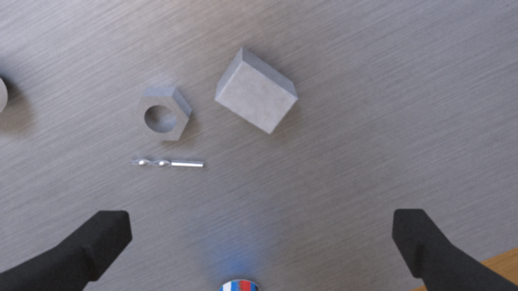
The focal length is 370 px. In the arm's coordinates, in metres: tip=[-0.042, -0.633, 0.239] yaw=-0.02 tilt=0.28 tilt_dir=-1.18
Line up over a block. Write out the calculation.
Block: at (256, 91)
Spot straight below the gripper: (251, 73)
Offset right in the image ≈ 0.002 m
Offset up in the image ≈ -0.014 m
Image right, in the arm's axes = (cos(yaw), sin(yaw)) = (cos(-0.02), sin(-0.02)) = (1.000, -0.020)
Image up, in the arm's axes = (-sin(yaw), cos(yaw)) = (0.020, 1.000)
Move = offset right * image right + offset up * image up = 0.002 * (1.000, -0.020) + (-0.014) * (0.020, 1.000) = (0.002, -0.014) m
Target = tip + move = (-0.042, -0.633) + (0.002, -0.014) = (-0.040, -0.647) m
Distance to move = sqrt(0.002^2 + (-0.014)^2) = 0.014 m
Lined up to begin with (within 0.02 m)? 0.014 < 0.02, so yes
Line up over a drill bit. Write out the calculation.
Drill bit: at (167, 163)
Spot straight below the gripper: (251, 73)
Offset right in the image ≈ -0.081 m
Offset up in the image ≈ -0.093 m
Image right, in the arm's axes = (cos(yaw), sin(yaw)) = (cos(-0.02), sin(-0.02)) = (1.000, -0.020)
Image up, in the arm's axes = (-sin(yaw), cos(yaw)) = (0.020, 1.000)
Move = offset right * image right + offset up * image up = -0.081 * (1.000, -0.020) + (-0.093) * (0.020, 1.000) = (-0.083, -0.091) m
Target = tip + move = (-0.042, -0.633) + (-0.083, -0.091) = (-0.125, -0.724) m
Distance to move = sqrt((-0.083)^2 + (-0.091)^2) = 0.123 m
Lined up to begin with (within 0.02 m)? 0.123 >= 0.02, so no
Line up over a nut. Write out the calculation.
Nut: at (156, 125)
Spot straight below the gripper: (251, 73)
Offset right in the image ≈ -0.082 m
Offset up in the image ≈ -0.053 m
Image right, in the arm's axes = (cos(yaw), sin(yaw)) = (cos(-0.02), sin(-0.02)) = (1.000, -0.020)
Image up, in the arm's axes = (-sin(yaw), cos(yaw)) = (0.020, 1.000)
Move = offset right * image right + offset up * image up = -0.082 * (1.000, -0.020) + (-0.053) * (0.020, 1.000) = (-0.083, -0.051) m
Target = tip + move = (-0.042, -0.633) + (-0.083, -0.051) = (-0.125, -0.684) m
Distance to move = sqrt((-0.083)^2 + (-0.051)^2) = 0.097 m
Lined up to begin with (within 0.02 m)? 0.097 >= 0.02, so no
